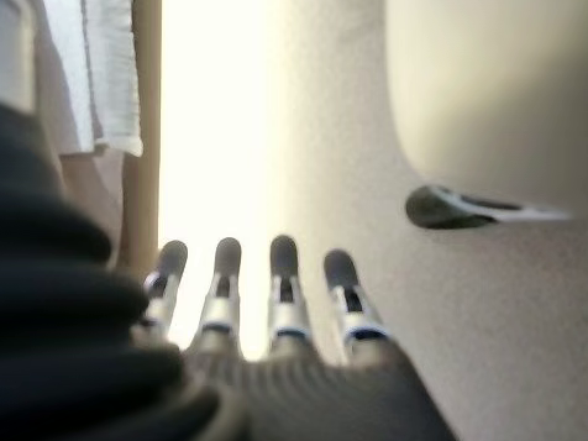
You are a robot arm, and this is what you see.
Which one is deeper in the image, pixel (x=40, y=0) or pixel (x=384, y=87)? In this photo, of pixel (x=384, y=87) and pixel (x=40, y=0), the more distant one is pixel (x=384, y=87).
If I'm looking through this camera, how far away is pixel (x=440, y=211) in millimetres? The distance between the lens and pixel (x=440, y=211) is 631mm.
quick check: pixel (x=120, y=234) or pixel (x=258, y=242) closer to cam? Looking at pixel (x=120, y=234) and pixel (x=258, y=242), what sits nearer the lens is pixel (x=120, y=234).
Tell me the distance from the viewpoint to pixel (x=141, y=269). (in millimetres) In camera coordinates, pixel (x=141, y=269) has a depth of 584mm.
